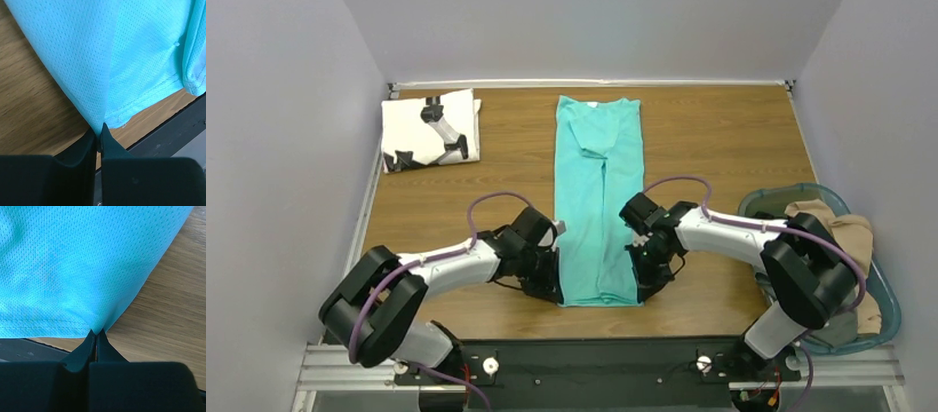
Question: Please identify which of the cloth seen at (109, 55) and the spot at (54, 11) is nearest the camera.
Answer: The spot at (54, 11) sits closer.

Question: Please identify which of the spot at (159, 107) and the spot at (17, 86) is nearest the camera.
Answer: The spot at (17, 86) sits closer.

Question: Please identify which of the spot at (156, 102) and the spot at (134, 101) is nearest the camera.
Answer: The spot at (134, 101) sits closer.

